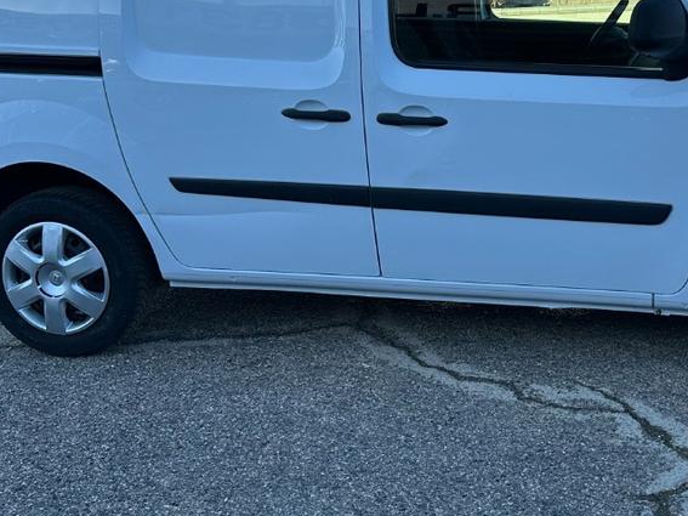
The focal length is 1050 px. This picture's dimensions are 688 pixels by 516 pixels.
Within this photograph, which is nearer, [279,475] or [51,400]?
[279,475]

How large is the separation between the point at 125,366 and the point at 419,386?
1.19 m

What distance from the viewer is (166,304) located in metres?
5.01

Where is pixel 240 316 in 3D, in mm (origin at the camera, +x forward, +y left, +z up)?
(4775, 443, -249)

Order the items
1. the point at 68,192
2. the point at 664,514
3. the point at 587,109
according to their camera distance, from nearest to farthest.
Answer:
the point at 664,514
the point at 587,109
the point at 68,192

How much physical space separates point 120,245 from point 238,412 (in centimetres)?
86

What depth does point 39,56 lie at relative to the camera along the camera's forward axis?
160 inches

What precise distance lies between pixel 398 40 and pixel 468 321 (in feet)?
4.52

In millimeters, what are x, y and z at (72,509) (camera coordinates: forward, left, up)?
(3266, 776, -720)

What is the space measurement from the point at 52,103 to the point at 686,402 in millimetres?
2572

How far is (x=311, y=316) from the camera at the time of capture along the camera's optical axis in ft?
15.5

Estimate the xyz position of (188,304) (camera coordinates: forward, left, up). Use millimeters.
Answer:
(4993, 699, -202)

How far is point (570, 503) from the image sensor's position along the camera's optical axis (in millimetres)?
3045

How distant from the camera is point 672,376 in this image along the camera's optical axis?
12.4ft

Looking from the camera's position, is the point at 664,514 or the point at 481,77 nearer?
the point at 664,514

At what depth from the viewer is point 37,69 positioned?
409cm

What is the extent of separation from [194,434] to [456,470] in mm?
928

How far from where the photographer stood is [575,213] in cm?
358

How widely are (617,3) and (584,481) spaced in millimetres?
1592

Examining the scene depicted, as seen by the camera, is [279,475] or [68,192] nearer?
[279,475]

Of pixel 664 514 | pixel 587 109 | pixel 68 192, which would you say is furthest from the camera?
pixel 68 192

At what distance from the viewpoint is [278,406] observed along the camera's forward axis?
3.83m

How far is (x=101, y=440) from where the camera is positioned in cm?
369
